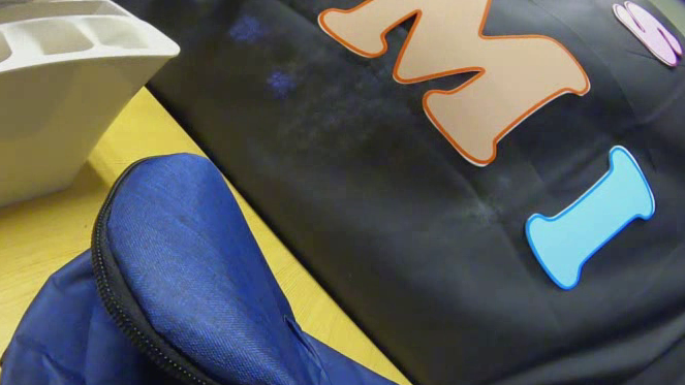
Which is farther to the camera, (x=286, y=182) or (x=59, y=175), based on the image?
(x=286, y=182)

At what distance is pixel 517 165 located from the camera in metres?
0.478

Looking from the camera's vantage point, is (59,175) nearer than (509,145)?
Yes

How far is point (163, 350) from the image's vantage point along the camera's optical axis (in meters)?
0.076

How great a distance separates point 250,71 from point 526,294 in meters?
0.657

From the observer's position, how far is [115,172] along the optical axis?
0.334m

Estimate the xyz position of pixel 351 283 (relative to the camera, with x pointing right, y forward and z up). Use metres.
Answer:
(0.018, 0.556, -0.180)

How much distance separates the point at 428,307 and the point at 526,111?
414 mm

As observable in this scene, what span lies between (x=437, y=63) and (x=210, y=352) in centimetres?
51.9

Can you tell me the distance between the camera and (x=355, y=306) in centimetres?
56.0

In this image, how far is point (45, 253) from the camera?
0.187 metres

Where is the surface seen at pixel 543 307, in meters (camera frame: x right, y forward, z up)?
(0.379, 0.489, -0.211)

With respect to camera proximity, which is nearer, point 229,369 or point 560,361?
point 229,369

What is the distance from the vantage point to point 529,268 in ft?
1.612

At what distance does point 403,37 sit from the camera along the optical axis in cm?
47.3

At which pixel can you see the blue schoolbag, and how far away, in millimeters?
(168, 297), 87 millimeters

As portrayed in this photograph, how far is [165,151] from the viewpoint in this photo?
47.2cm

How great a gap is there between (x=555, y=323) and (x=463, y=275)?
0.233m
